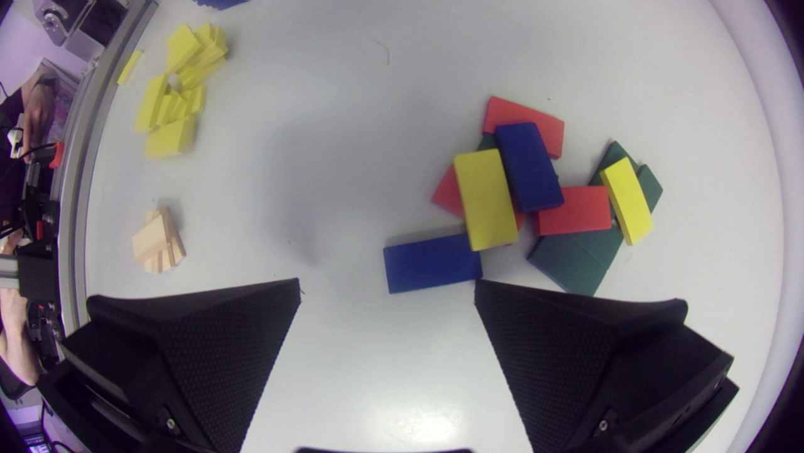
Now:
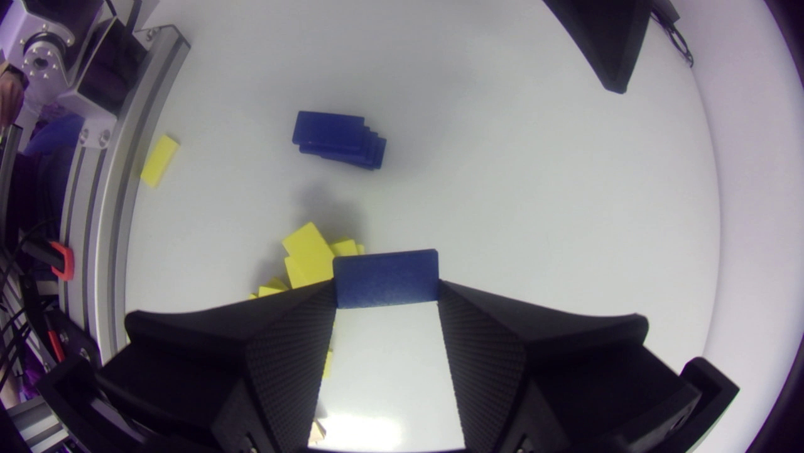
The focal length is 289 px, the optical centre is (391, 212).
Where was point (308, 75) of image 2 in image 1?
out of view
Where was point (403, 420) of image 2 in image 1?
[257, 225]
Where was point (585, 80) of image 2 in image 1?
out of view
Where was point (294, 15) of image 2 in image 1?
out of view
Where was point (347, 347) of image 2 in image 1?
[208, 130]
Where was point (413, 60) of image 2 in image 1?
out of view
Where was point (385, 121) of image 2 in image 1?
out of view
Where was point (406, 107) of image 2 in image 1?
out of view
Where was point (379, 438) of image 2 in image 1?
[233, 261]
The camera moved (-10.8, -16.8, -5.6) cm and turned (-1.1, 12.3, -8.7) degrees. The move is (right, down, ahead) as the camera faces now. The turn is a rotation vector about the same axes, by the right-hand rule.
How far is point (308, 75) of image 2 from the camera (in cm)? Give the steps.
In image 1: out of view, so can't triangulate
Estimated depth ~ 20.0 cm
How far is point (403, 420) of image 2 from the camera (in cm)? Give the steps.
In image 1: (257, 225)
Lens distortion: too large to triangulate
Estimated depth ~ 17.9 cm
